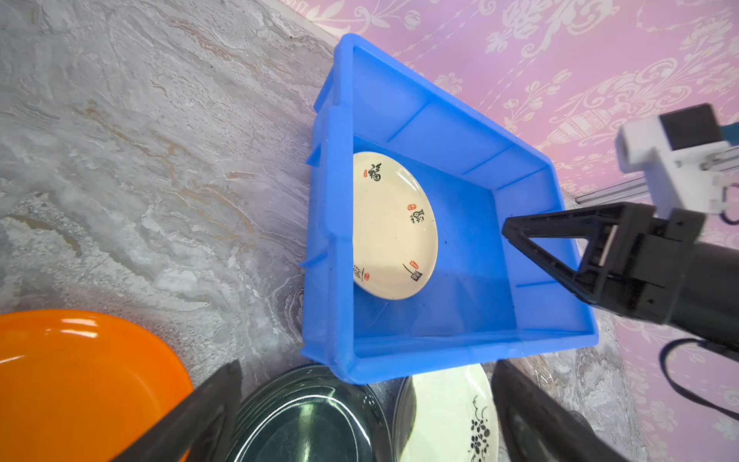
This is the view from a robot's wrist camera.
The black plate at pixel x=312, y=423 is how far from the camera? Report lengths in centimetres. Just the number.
20.1
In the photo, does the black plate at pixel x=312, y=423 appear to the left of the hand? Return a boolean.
True
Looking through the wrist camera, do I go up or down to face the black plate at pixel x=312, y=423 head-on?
down
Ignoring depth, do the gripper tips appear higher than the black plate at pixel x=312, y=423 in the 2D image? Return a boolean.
True
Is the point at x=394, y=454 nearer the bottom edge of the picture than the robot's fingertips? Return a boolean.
True
